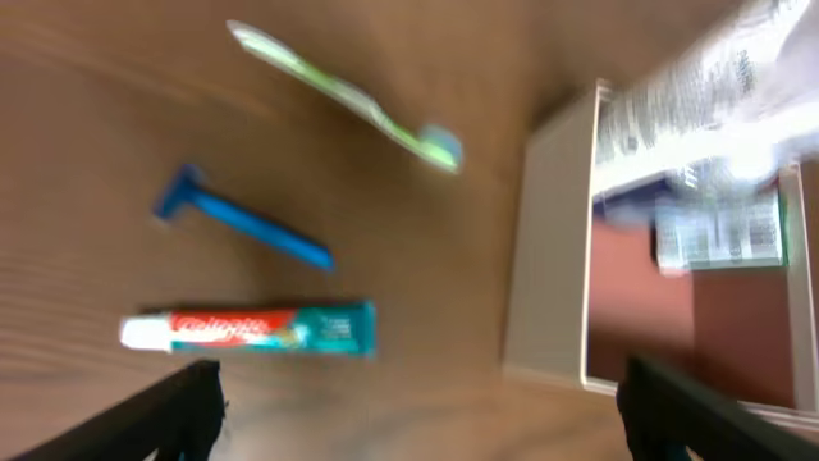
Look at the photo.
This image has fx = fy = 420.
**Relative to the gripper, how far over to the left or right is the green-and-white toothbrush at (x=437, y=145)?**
Right by 1.9 cm

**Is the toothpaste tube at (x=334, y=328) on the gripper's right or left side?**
Left

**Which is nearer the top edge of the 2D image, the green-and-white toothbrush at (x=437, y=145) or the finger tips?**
The green-and-white toothbrush at (x=437, y=145)

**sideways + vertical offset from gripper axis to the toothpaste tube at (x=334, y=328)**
Left by 5.0 cm, then down by 10.4 cm

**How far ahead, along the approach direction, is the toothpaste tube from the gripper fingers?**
14.5 cm

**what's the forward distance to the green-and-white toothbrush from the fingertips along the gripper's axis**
24.2 cm

